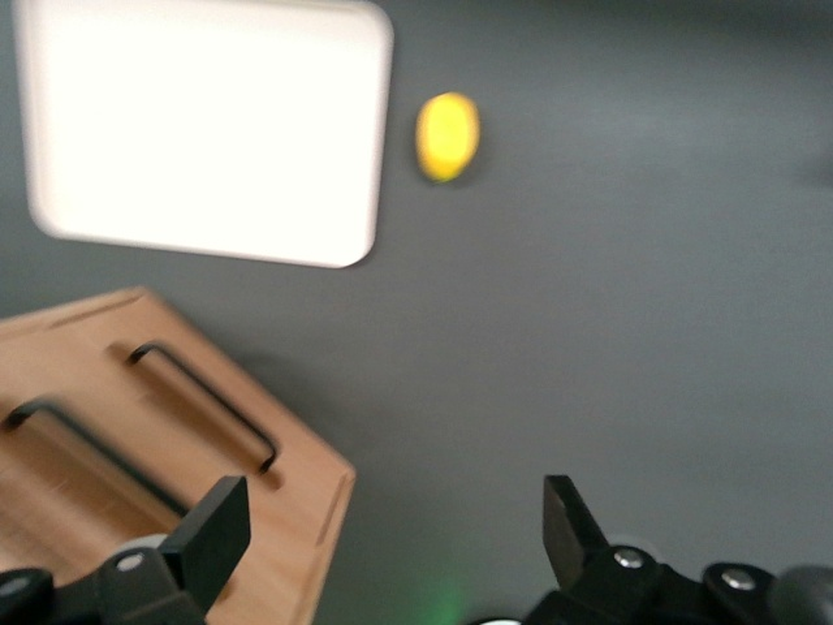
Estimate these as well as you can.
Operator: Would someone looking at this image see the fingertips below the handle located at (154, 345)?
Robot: yes
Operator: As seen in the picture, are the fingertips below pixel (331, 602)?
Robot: no
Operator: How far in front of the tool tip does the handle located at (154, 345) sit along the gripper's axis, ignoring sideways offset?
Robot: 32.4cm
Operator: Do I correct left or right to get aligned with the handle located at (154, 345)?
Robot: left
